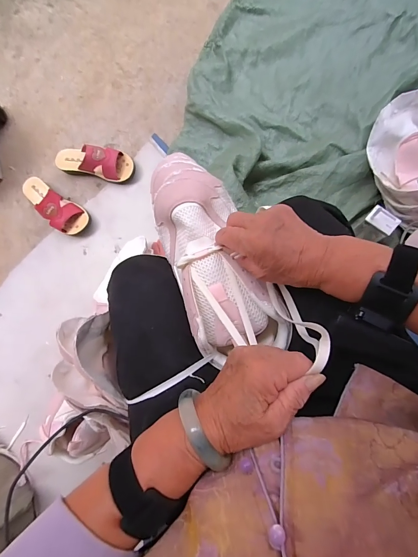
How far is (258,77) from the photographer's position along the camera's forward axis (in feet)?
2.602

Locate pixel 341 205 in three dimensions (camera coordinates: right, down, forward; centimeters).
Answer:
(31.8, -17.5, 72.0)

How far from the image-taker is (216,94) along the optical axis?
0.782m

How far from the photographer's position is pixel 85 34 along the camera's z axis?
2.966 ft

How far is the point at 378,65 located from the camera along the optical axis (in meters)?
0.741

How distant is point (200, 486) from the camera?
22.7 cm

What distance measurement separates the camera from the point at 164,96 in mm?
838

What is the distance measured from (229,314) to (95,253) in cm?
60.4

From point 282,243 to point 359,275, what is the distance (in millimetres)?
69

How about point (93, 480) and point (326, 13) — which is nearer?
point (93, 480)

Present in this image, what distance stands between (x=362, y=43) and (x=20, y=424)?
1.329 meters

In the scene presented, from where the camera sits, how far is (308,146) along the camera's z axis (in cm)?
75.4

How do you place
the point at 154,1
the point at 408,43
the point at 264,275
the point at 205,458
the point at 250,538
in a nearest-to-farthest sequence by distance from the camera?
the point at 250,538 < the point at 205,458 < the point at 264,275 < the point at 408,43 < the point at 154,1

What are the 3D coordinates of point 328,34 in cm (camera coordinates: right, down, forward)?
(30.2, -61.8, 75.9)

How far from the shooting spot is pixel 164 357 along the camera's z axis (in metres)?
0.338

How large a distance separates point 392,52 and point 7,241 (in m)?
1.135

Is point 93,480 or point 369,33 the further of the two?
point 369,33

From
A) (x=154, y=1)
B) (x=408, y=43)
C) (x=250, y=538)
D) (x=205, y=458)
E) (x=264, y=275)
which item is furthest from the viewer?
(x=154, y=1)

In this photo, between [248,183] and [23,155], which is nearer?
[248,183]

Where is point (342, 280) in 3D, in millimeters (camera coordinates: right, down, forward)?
(114, 1, 257)

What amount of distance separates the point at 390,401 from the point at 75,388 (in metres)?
0.436

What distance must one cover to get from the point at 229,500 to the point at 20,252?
2.876 feet

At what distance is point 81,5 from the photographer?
0.912m
